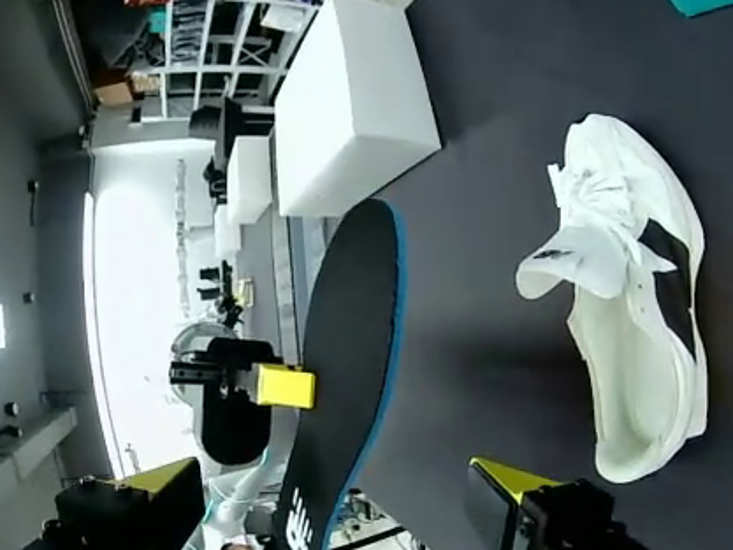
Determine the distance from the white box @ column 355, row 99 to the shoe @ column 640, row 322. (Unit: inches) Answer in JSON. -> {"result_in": 16.3}
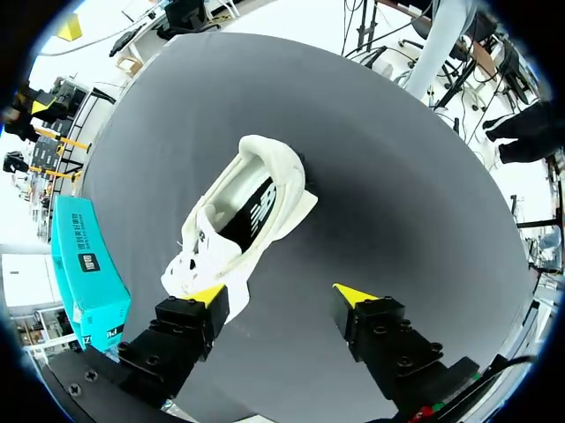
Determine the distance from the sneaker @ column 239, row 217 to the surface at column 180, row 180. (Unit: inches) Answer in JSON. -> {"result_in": 6.1}
